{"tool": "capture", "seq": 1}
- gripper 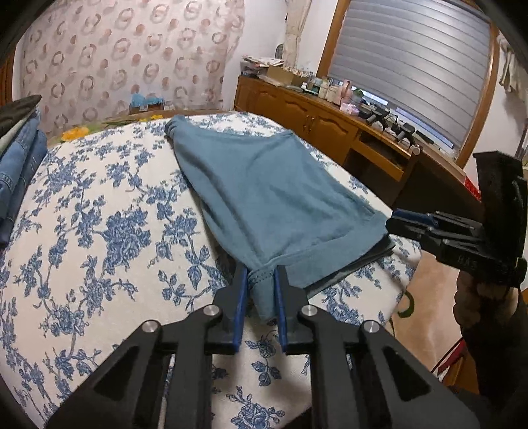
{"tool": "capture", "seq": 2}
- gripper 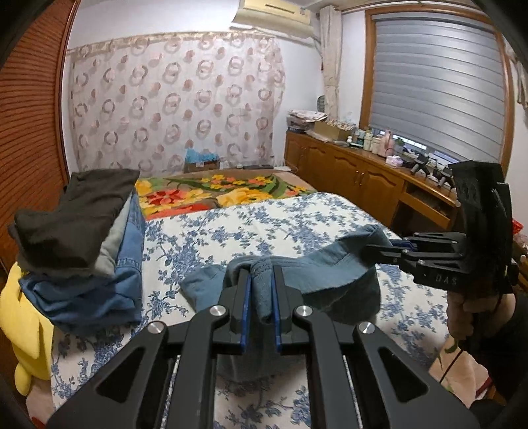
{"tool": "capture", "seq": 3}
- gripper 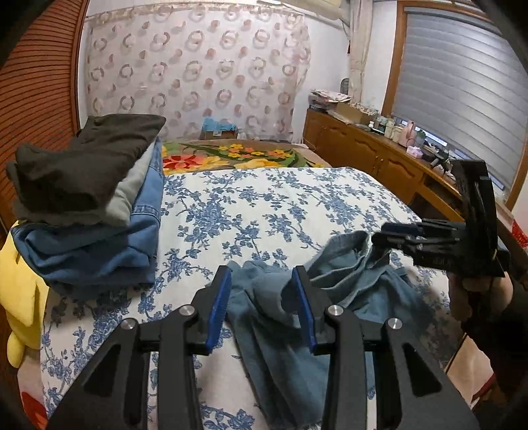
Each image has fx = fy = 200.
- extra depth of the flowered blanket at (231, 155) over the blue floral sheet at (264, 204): 0.86m.
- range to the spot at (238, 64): 1.53m.
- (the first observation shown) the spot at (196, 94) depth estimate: 1.71m.
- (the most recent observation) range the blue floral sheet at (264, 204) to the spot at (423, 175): 1.28m.
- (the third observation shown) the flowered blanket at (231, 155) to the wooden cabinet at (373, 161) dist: 1.09m.
